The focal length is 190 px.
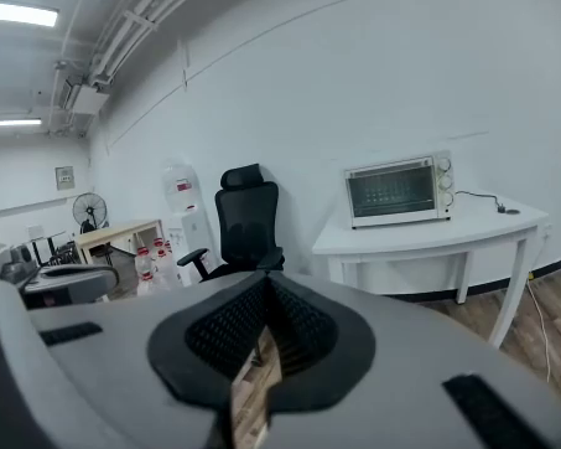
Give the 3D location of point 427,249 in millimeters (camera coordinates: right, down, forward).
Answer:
(490, 105, 551)

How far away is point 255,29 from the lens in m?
0.940

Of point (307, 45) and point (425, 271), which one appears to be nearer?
point (307, 45)

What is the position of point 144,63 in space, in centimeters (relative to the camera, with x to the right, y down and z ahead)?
(-186.5, -206.3, 154.7)

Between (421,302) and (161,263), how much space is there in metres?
2.168

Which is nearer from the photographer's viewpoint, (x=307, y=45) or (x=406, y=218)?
(x=406, y=218)

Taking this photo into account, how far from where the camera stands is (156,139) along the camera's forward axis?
5.795 ft

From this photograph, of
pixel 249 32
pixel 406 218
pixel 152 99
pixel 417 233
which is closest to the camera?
pixel 417 233

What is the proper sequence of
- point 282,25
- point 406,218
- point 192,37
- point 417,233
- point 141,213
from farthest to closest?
1. point 141,213
2. point 192,37
3. point 282,25
4. point 406,218
5. point 417,233

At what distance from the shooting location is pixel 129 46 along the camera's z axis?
3.391 feet

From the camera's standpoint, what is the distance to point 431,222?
2.028 feet

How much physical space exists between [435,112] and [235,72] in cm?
143.6

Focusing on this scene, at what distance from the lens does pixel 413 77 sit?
2.401 ft

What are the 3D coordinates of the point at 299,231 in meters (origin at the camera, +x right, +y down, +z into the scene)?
(0.135, 0.052, 1.377)

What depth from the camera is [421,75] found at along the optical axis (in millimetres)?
705

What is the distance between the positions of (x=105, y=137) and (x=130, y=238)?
2.069 m

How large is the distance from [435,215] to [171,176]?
182.9cm

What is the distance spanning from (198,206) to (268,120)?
1.032 meters

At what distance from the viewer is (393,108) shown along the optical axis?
0.851m

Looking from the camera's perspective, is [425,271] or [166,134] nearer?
[425,271]

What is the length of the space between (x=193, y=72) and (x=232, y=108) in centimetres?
67.2

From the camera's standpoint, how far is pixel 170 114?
1566mm

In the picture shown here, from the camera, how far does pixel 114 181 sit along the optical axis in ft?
8.661
